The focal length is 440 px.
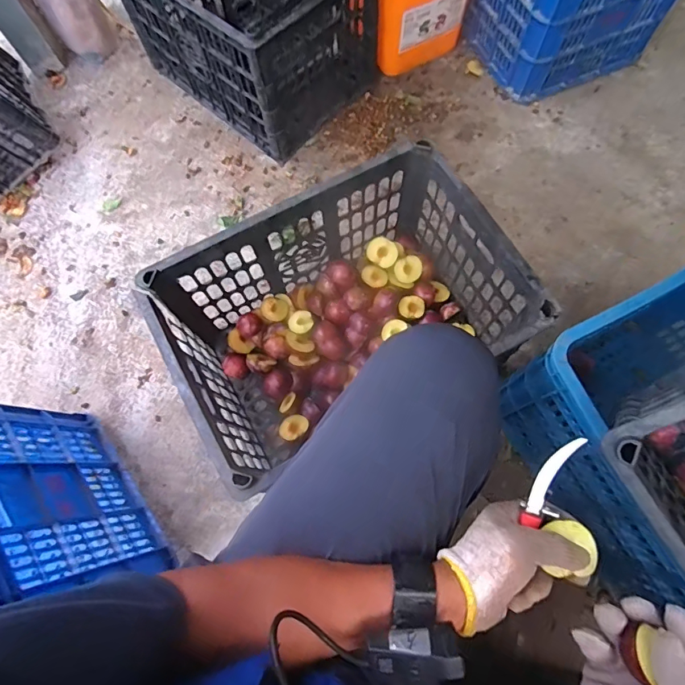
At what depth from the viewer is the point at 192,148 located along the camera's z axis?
1.03 metres

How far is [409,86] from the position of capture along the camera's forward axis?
1.07 meters

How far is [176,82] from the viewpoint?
3.608 feet

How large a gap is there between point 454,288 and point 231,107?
0.65 m

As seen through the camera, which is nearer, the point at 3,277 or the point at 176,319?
the point at 176,319

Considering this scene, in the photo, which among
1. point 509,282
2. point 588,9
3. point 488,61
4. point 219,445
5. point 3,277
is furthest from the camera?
point 488,61

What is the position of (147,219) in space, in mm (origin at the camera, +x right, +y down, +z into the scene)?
(-429, -271, 971)

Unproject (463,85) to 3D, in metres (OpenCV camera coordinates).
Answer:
(0.293, -0.623, 1.071)

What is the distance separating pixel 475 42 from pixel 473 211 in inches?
28.19

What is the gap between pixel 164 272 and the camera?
2.067ft

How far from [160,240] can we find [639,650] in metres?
0.99

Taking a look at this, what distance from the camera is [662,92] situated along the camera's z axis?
1.03 m

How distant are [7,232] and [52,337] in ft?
0.99

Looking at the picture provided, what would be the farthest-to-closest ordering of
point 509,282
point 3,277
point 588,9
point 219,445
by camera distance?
point 3,277
point 588,9
point 509,282
point 219,445

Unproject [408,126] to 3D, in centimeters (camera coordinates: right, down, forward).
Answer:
(15.4, -50.6, 103.2)

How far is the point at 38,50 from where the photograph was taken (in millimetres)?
1047

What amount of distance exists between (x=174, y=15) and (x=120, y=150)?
31.3cm

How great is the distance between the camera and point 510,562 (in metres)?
0.37

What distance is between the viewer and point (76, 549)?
575mm

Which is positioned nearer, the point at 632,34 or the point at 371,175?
the point at 371,175

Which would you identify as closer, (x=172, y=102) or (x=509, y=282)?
(x=509, y=282)

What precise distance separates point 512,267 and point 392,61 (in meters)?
0.70

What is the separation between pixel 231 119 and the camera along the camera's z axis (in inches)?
40.33
